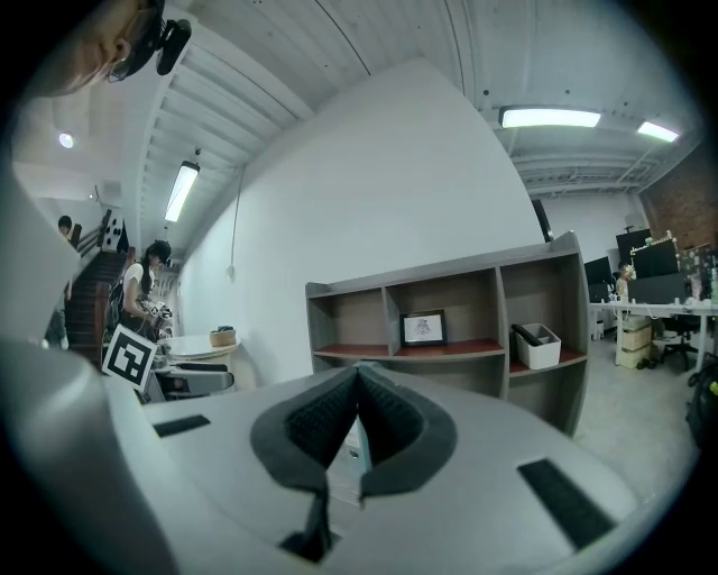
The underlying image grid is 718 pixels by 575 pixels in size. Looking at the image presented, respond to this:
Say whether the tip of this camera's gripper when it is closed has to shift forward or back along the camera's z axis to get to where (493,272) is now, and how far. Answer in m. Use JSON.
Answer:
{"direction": "forward", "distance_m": 0.260}

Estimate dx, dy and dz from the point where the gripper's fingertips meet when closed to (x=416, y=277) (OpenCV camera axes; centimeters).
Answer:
(16.2, -7.2, 33.7)

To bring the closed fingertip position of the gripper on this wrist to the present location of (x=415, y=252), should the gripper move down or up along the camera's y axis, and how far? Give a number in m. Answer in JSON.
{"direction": "up", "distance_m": 0.170}

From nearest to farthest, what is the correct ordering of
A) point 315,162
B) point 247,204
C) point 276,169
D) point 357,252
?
point 357,252 → point 315,162 → point 276,169 → point 247,204

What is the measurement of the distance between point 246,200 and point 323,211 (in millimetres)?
1012

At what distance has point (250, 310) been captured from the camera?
1.05 meters

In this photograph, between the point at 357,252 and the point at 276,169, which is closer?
the point at 357,252

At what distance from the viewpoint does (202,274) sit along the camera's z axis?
170.0 centimetres

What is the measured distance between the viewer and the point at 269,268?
0.96 meters

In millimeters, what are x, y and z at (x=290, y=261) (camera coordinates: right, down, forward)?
(-379, -130, 878)

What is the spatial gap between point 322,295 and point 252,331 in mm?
799

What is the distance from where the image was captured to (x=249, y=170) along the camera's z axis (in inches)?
51.90

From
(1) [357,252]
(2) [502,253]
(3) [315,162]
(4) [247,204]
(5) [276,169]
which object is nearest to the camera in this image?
(2) [502,253]

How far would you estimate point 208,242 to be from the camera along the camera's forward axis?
5.526ft

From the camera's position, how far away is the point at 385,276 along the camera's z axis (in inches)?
23.44

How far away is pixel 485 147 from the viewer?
459 mm

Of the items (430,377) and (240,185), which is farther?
(240,185)

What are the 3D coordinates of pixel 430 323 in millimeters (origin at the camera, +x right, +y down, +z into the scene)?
(227, 126, 514)

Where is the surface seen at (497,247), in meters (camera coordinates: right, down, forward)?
(0.444, -0.120, 0.450)

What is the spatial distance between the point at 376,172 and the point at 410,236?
351 mm

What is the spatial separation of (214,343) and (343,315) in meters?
0.81

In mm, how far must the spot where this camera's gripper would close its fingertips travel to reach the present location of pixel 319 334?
565

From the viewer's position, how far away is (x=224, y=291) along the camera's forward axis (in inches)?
50.94

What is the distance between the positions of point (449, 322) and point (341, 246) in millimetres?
519

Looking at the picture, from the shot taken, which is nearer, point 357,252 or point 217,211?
point 357,252

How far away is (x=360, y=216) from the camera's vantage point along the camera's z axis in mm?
691

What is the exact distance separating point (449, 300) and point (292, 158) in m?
1.30
